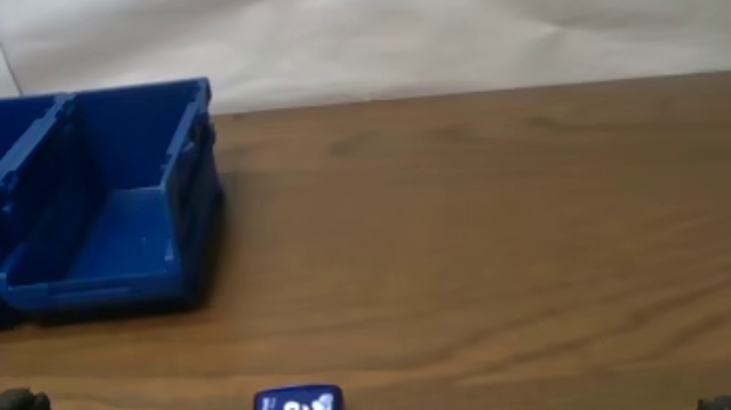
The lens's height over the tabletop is two hundred forty-eight millimetres.
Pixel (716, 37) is thirty-six millimetres above the tabletop.
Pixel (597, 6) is seventy-four millimetres above the tabletop.
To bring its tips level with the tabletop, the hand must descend one hundred seventy-one millimetres.
